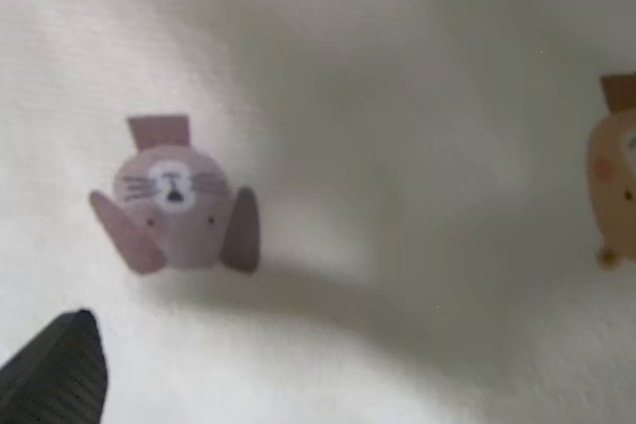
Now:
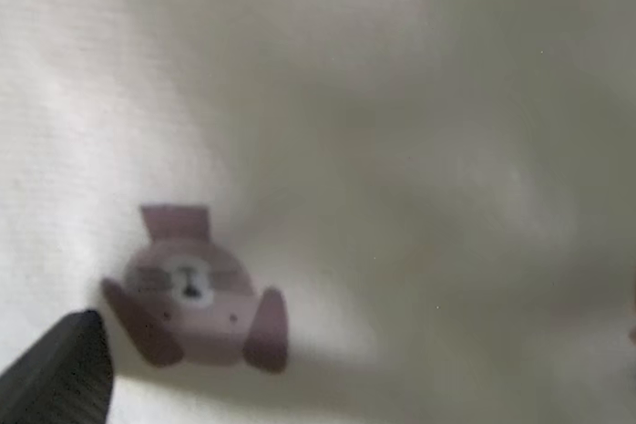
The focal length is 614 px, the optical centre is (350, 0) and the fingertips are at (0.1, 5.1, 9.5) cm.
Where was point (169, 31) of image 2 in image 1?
out of view
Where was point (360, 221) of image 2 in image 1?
[329, 132]
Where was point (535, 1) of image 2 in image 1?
out of view
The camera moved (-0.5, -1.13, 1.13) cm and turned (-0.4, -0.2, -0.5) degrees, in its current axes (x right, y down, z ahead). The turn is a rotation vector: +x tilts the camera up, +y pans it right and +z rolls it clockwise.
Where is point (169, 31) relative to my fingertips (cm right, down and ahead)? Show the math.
Match in image 1: out of view, so can't triangulate
Estimated depth ≈ 8.8 cm
Right of the camera = (x - centre x) * depth / focal length = (169 - 350) * 8.8 / 614 = -2.6 cm
Down from the camera = (y - centre y) * depth / focal length = (31 - 0) * 8.8 / 614 = 0.4 cm
From the fingertips = (right, down, depth) - fingertips = (-2.6, 0.4, 8.8) - (0.1, 5.1, 9.5) = (-2.7, -4.7, -0.7) cm
Would the fingertips close on that exact spot? no
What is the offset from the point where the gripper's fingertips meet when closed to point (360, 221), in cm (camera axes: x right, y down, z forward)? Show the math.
Match in image 1: (329, 132)
Lens distortion: small
With the camera's turn undone = (329, 132) rotated by (0.4, 0.2, 0.5) degrees = (330, 127)
Parallax in y = 127 - 221 = -94 px
Pixels from centre = 127 - 0 = 127 px
Depth = (focal length * move down - pixels from centre * move ahead) / parallax = (614 * (-1.13) - 127 * 1.13) / (-94) = (-693.82 - 143.51) / (-94) = -837.33 / (-94) = 8.9 cm
Right of the camera ≈ 0.1 cm
Down from the camera ≈ 3.0 cm
From the fingertips = (right, down, depth) - fingertips = (0.1, 3.0, 8.9) - (0.1, 5.1, 9.5) = (0.0, -2.1, -0.6) cm
Would the fingertips close on that exact spot? no
